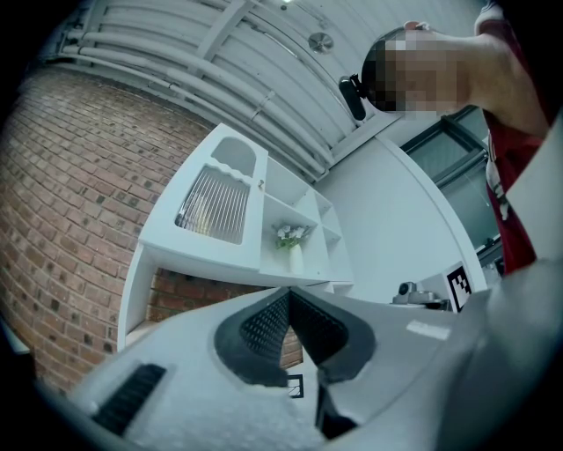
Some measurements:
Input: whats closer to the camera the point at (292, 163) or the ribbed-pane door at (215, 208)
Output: The ribbed-pane door at (215, 208)
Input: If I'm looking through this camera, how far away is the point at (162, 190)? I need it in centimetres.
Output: 50.7 centimetres
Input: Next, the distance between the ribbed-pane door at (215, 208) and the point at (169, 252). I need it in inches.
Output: 7.2 inches
